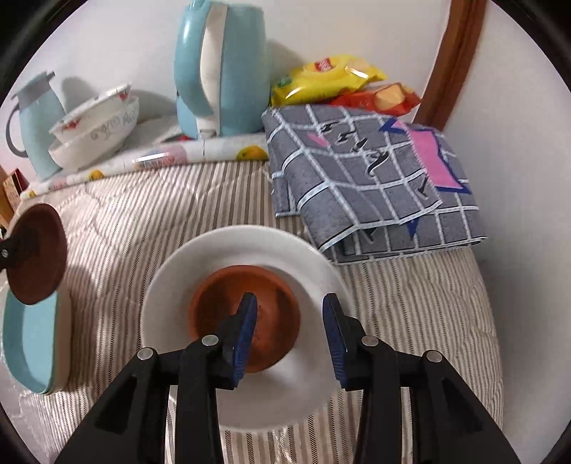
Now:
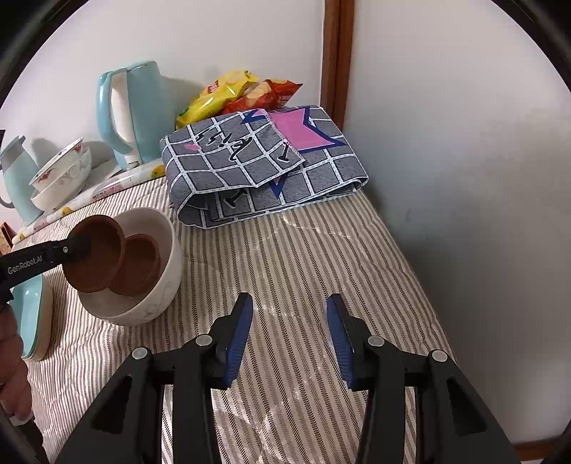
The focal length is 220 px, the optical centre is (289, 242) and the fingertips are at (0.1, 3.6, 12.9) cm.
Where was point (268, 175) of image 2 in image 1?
[410, 211]
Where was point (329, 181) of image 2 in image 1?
[459, 234]
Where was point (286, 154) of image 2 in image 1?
[424, 187]
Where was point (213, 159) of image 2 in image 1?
[349, 168]
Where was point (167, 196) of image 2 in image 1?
[267, 195]
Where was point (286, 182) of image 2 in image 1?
[420, 221]
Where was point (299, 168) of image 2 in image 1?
[434, 209]
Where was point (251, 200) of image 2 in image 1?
[387, 235]
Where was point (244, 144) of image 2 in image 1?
[381, 159]
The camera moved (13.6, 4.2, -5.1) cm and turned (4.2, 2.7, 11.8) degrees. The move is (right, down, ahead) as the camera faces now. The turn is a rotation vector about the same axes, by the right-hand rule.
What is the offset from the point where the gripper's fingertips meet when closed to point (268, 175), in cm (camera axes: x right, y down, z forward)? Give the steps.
Match in image 1: (410, 211)
Lens distortion: too large to triangulate
Depth by eye ≈ 26.5 cm
Right of the camera ≈ -2.7 cm
Down from the camera ≈ -8.4 cm
From the fingertips = (right, down, depth) − fingertips = (-2.7, -8.4, 26.5) − (0.1, 3.6, 12.9) = (-2.8, -12.0, 13.6) cm
Between the fingers? no
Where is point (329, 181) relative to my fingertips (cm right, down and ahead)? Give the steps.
Match in image 1: (459, 234)
Lens distortion: too large to triangulate
Depth by eye ≈ 26.6 cm
Right of the camera ≈ 5.0 cm
Down from the camera ≈ -7.7 cm
From the fingertips = (right, down, depth) − fingertips = (5.0, -7.7, 26.6) − (0.1, 3.6, 12.9) = (4.9, -11.3, 13.7) cm
Between the fingers? no
